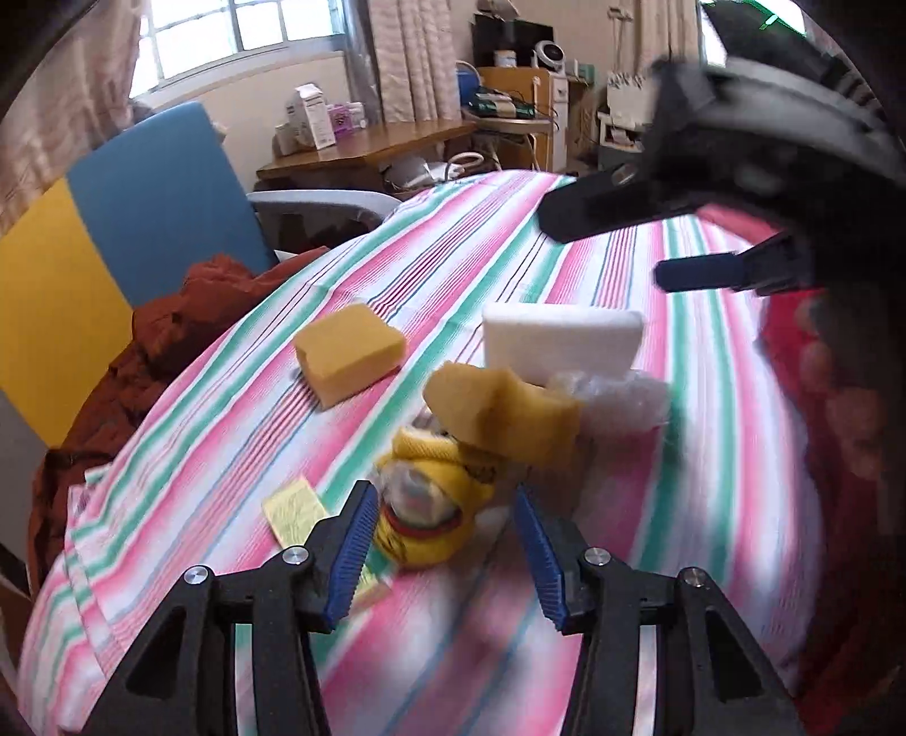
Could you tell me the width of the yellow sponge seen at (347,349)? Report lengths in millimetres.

68 mm

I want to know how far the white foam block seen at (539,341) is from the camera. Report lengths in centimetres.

19.6 cm

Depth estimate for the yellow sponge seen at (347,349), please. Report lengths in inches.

8.8 in

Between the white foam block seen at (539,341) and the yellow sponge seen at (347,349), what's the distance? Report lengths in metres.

0.123 m

